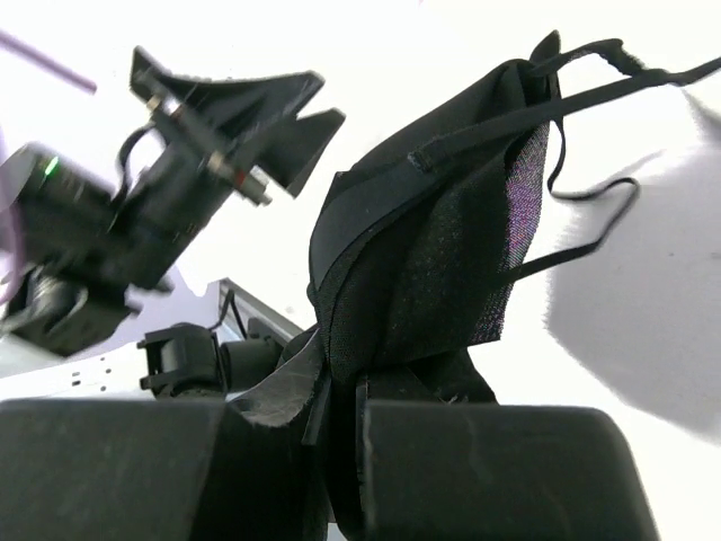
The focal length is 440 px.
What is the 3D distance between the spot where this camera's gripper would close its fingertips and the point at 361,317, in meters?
0.058

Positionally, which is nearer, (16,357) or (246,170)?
(246,170)

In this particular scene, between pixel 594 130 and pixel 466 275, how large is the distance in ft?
0.528

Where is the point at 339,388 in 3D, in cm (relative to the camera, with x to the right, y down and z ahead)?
(-0.7, 2.7, 9.8)

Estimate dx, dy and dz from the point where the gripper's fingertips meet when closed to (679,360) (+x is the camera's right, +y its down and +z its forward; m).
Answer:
(0.133, 0.019, 0.031)

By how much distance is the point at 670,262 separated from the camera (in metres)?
0.183

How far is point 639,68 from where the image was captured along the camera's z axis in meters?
0.192

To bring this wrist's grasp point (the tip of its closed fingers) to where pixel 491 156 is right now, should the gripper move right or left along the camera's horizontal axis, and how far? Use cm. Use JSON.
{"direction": "right", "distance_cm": 3.1}

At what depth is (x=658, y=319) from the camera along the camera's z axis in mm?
188

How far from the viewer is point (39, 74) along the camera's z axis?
0.631m

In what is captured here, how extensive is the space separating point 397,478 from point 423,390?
0.181 feet

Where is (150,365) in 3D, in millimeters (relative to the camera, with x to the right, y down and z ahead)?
(-231, 102, 462)

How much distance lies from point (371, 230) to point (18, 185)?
261mm

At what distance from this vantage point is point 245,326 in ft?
2.156

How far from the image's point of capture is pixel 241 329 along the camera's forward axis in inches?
25.67

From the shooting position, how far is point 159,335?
0.481 m

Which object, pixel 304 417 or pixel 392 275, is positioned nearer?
pixel 304 417

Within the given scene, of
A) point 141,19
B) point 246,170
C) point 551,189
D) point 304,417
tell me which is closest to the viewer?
point 304,417

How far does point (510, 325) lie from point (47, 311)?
0.320m

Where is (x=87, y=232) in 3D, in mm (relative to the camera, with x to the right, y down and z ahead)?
(-185, -23, 288)

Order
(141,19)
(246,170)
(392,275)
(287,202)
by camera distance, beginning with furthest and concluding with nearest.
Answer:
(141,19), (287,202), (246,170), (392,275)

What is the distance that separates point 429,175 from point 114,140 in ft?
2.458

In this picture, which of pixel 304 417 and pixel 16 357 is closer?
pixel 304 417

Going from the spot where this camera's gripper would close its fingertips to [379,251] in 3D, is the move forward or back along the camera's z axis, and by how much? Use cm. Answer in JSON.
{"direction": "back", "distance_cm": 5.9}

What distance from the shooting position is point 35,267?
312 millimetres

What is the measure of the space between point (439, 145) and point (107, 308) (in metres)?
0.322

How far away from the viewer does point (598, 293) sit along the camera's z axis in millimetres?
210
